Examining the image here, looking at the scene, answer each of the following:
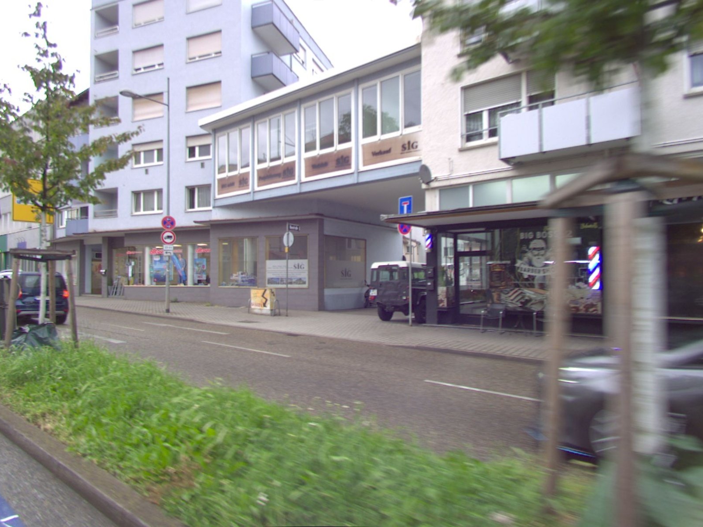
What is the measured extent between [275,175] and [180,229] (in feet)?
25.1

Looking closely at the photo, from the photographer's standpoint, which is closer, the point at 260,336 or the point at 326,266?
the point at 260,336

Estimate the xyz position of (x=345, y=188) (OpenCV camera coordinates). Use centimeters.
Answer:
(-25, -285, 1713)

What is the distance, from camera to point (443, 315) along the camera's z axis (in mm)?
13934

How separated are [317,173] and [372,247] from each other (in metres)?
6.78

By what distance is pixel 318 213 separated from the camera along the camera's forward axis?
64.6 feet

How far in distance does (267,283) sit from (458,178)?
1053 centimetres

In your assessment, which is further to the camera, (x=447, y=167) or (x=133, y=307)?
(x=133, y=307)

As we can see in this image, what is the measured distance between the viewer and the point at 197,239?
23.7 m

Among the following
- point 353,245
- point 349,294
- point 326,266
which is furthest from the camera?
point 353,245

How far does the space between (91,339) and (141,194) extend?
17.1m

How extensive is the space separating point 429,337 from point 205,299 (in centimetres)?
1537

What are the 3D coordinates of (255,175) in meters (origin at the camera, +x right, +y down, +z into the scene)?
(-4.38, -3.91, 19.70)

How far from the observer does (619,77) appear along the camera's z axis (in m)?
1.90

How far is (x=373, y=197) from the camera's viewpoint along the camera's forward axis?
63.5 feet

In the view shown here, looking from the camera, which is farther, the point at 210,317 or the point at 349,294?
the point at 349,294

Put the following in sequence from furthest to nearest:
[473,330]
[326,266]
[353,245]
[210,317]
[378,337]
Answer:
1. [353,245]
2. [326,266]
3. [210,317]
4. [473,330]
5. [378,337]

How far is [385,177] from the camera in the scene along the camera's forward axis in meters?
15.6

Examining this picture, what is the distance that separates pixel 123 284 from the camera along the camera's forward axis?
26.9 m

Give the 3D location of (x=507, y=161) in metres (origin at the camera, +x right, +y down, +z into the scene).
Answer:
(4.19, -2.68, 12.15)

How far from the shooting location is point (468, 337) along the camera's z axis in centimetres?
1159

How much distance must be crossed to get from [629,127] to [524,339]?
33.9 ft

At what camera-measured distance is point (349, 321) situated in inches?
642
